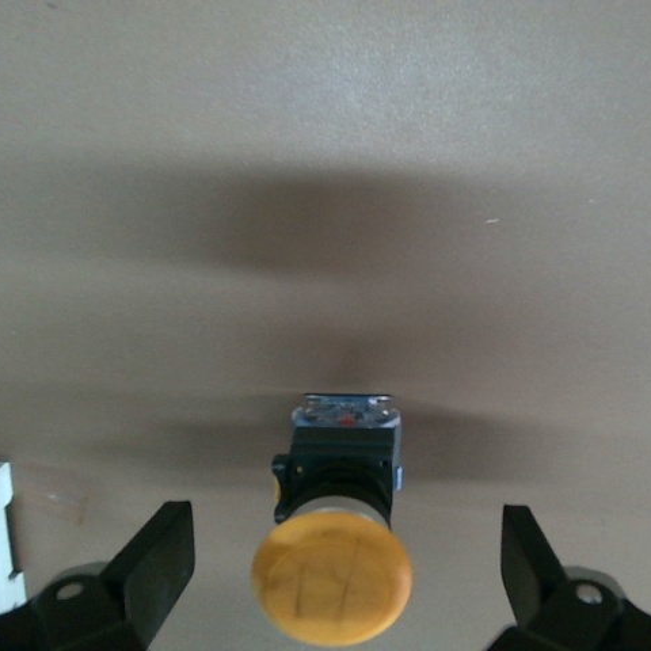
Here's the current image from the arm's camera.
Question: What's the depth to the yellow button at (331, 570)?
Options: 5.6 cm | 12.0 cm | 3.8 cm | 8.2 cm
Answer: 12.0 cm

